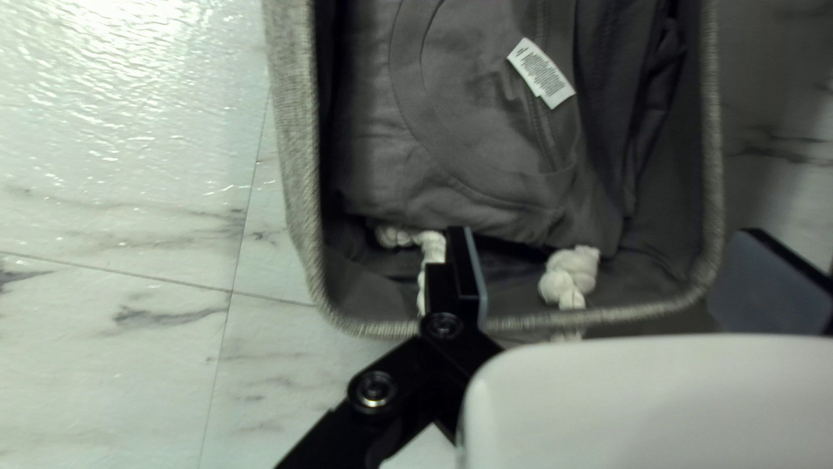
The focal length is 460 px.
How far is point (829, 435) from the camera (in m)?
0.06
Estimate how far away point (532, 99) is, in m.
0.26
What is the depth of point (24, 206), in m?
0.28
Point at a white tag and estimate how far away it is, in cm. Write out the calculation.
Location: (542, 75)
Edges: (527, 83), (553, 62)
Size in the image = sqrt((553 - 527)**2 + (83 - 62)**2) = 33 px
True size ~ 1.8 cm
Depth = focal length * true size / size in the image = 460 * 1.8 / 33 = 25.1 cm
